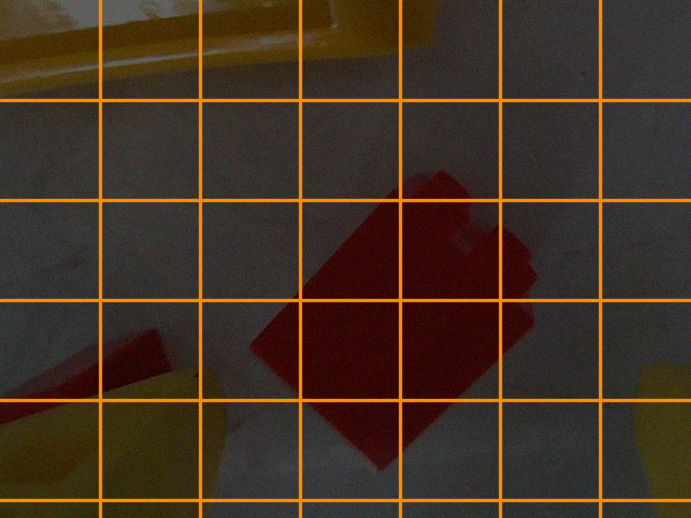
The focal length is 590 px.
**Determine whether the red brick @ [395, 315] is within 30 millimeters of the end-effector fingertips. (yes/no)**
Yes.

